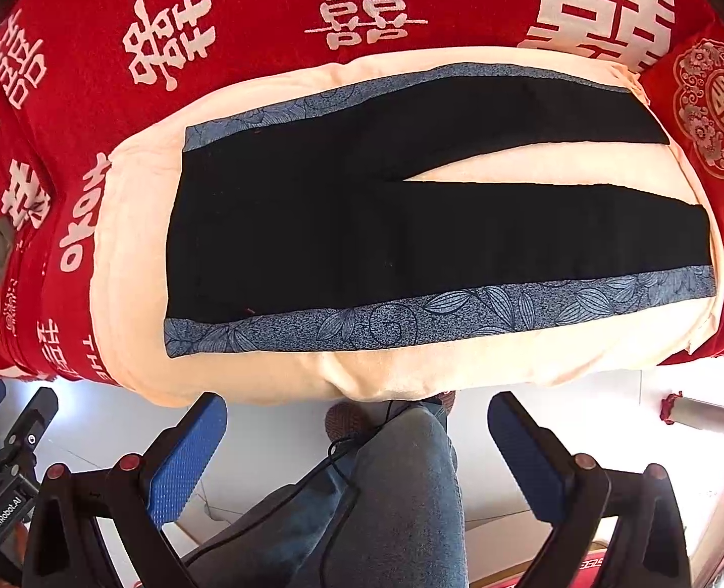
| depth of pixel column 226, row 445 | 80 centimetres |
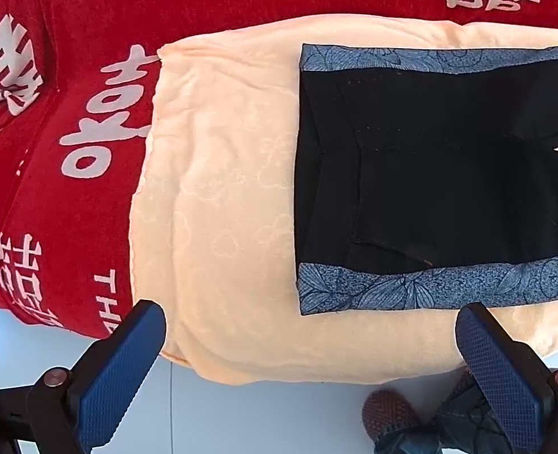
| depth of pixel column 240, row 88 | 47 centimetres |
